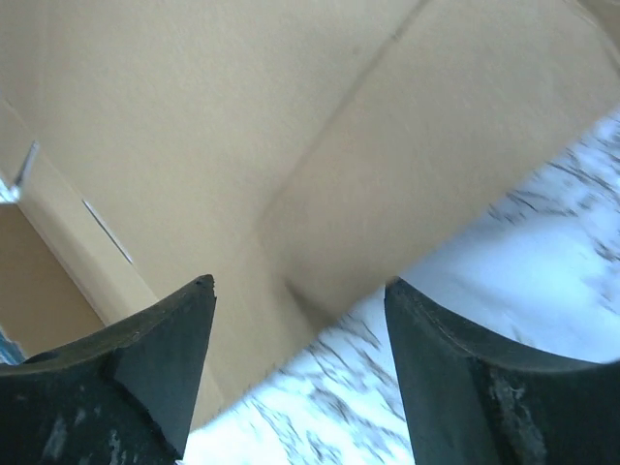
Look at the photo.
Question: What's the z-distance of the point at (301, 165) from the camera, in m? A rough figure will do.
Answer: 0.18

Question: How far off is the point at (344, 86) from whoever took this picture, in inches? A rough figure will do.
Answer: 6

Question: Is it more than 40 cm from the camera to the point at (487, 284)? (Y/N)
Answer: N

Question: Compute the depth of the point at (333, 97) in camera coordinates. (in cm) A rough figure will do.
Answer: 17

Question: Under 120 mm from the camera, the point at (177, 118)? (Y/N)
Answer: N

